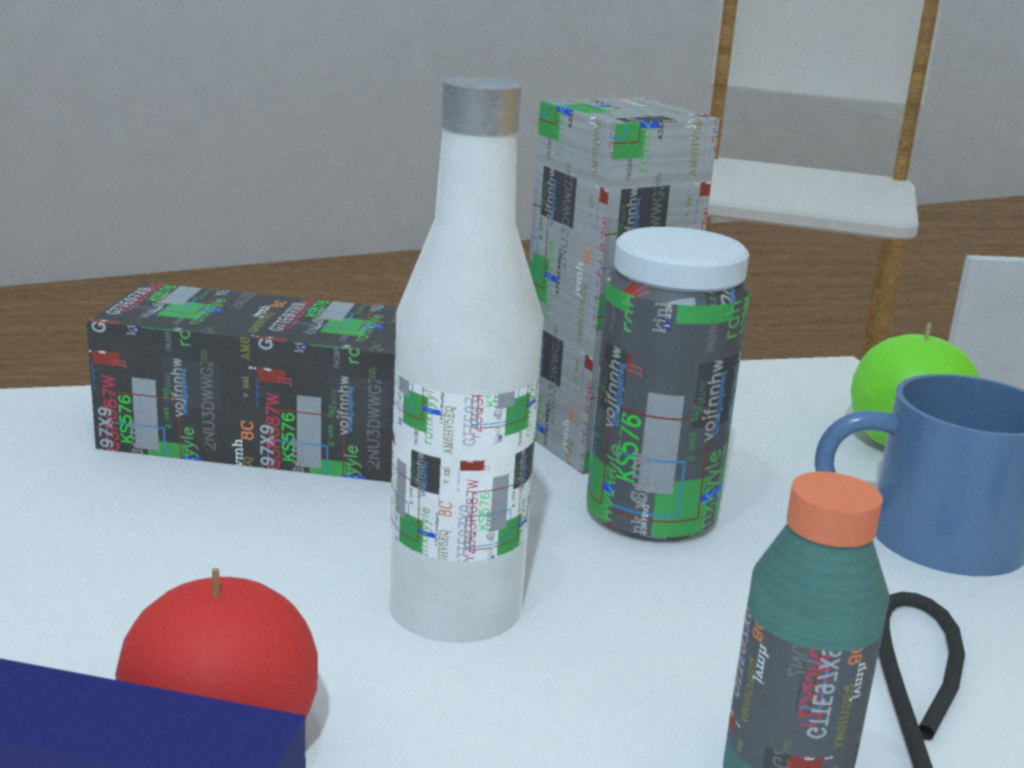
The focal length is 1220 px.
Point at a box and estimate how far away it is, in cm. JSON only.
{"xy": [246, 380], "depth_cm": 64.7}
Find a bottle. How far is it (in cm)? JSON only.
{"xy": [811, 632], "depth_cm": 40.8}
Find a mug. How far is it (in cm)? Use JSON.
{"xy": [947, 472], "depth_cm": 59.0}
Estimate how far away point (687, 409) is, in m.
0.584
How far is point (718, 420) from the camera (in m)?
0.595
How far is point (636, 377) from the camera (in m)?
0.583
